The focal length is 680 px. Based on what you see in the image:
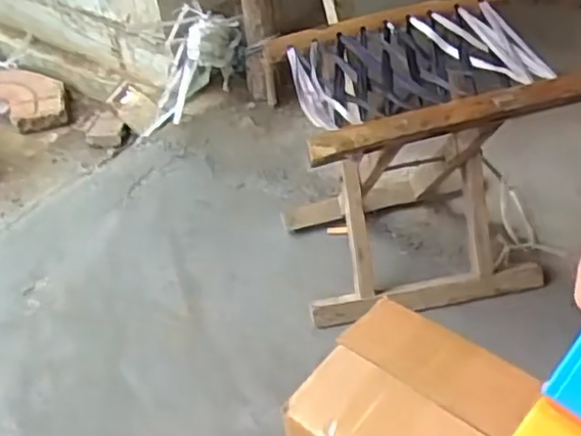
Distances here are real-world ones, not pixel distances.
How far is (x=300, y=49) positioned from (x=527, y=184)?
409mm

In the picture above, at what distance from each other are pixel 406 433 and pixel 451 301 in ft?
1.256

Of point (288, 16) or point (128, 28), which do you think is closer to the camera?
point (128, 28)

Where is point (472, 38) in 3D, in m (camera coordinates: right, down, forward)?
(0.192, -0.190, 0.722)

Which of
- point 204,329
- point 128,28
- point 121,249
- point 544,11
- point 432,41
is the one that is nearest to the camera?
point 432,41

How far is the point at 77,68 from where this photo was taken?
1.268 meters

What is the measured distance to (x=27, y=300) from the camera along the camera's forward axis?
869mm

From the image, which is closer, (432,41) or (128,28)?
(432,41)

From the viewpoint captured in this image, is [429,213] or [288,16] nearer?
[429,213]

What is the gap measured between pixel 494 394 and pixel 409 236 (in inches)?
17.60

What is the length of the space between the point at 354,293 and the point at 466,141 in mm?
220

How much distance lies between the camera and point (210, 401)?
0.740 m

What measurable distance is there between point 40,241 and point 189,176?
228 millimetres

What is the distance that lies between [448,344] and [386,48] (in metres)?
0.361

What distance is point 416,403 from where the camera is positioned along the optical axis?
0.452 meters

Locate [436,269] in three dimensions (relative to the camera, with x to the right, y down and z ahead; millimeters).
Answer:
(185, 66, 867)

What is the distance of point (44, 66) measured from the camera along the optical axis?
1.301m

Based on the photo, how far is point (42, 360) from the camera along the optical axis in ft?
2.622

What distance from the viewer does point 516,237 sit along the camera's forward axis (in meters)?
0.869

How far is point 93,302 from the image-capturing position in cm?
85.2

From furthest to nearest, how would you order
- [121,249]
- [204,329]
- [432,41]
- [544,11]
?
1. [544,11]
2. [121,249]
3. [204,329]
4. [432,41]

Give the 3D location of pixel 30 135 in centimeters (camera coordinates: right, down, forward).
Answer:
(-45.7, -14.5, 120.3)

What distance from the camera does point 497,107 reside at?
2.059 feet
